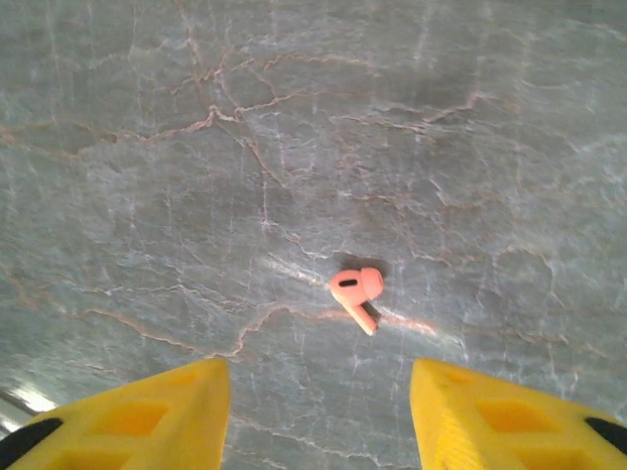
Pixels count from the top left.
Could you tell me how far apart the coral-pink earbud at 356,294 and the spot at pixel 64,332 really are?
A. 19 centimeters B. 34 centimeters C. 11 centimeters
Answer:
A.
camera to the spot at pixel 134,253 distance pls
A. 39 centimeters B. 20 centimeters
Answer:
B.
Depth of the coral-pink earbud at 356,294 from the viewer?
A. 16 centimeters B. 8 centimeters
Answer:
A.
